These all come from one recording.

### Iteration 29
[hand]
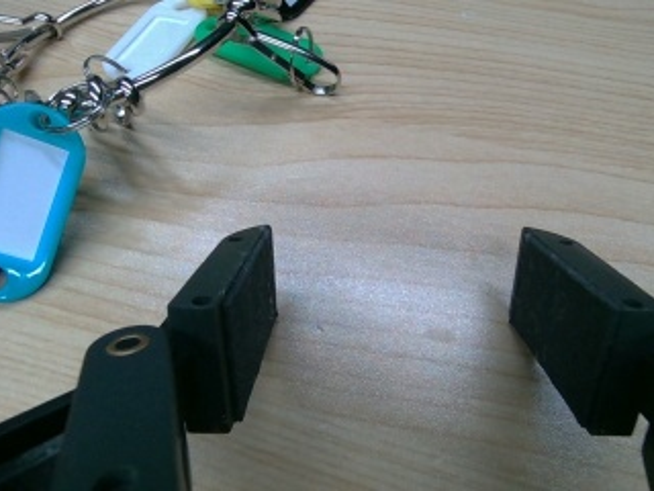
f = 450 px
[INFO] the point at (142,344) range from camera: 7 cm
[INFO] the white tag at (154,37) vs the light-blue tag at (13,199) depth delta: 5 cm
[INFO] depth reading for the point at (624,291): 7 cm
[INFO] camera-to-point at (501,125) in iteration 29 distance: 13 cm
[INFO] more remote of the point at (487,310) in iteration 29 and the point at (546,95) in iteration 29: The point at (546,95) in iteration 29

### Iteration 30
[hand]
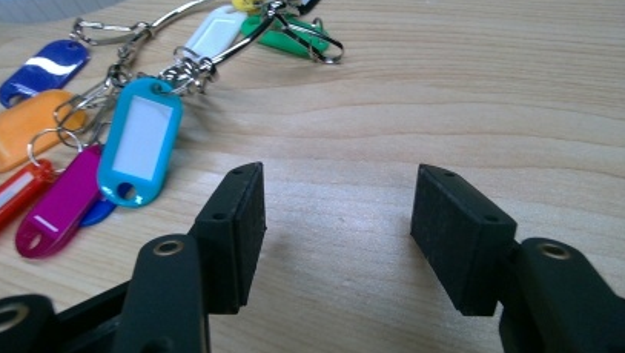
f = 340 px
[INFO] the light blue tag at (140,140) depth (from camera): 12 cm
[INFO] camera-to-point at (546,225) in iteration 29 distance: 12 cm

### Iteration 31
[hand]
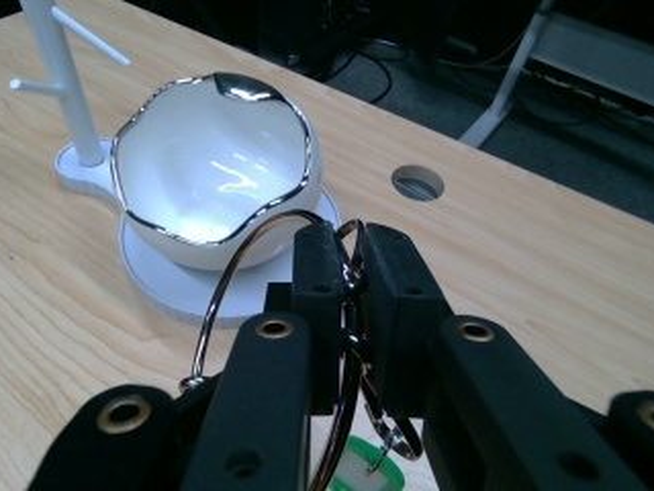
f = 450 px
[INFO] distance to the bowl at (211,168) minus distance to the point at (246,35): -130 cm

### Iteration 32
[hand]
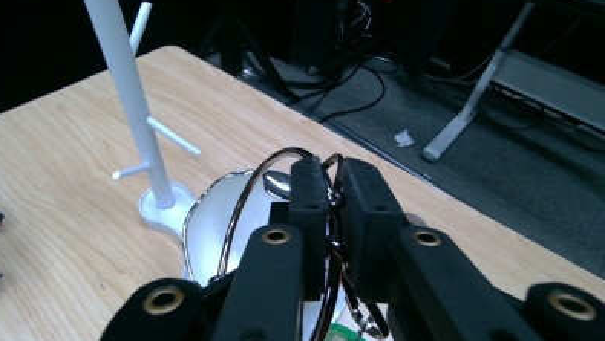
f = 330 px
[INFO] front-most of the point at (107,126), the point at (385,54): The point at (107,126)

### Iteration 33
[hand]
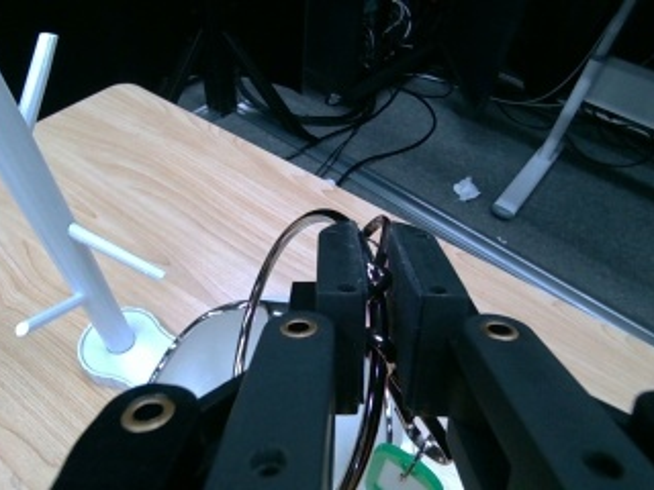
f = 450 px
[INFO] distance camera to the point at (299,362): 6 cm
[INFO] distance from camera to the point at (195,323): 24 cm
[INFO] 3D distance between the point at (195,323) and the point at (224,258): 16 cm
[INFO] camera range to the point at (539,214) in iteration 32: 128 cm
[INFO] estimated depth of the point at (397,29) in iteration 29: 16 cm
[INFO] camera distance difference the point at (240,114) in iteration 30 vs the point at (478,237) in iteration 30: 8 cm
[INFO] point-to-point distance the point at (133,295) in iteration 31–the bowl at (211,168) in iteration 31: 11 cm
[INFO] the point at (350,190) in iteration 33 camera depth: 141 cm
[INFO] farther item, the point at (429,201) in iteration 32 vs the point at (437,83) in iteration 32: The point at (437,83) in iteration 32
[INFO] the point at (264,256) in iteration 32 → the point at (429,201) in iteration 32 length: 41 cm
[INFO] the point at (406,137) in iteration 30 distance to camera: 13 cm
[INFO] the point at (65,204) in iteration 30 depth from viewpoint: 12 cm
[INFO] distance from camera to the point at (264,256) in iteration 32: 7 cm
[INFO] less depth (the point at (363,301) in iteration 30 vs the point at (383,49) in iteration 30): The point at (363,301) in iteration 30
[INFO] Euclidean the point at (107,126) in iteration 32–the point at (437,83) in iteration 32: 174 cm
